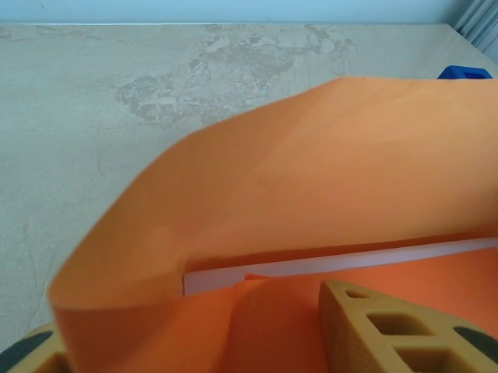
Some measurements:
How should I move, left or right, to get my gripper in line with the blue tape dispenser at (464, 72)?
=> right
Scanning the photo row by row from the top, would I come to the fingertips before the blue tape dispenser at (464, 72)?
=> no
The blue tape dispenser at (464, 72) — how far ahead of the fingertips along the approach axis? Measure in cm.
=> approx. 33 cm
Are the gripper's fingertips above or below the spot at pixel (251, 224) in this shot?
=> below
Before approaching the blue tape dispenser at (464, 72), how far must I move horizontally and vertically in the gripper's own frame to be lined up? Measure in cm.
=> right 27 cm; up 3 cm
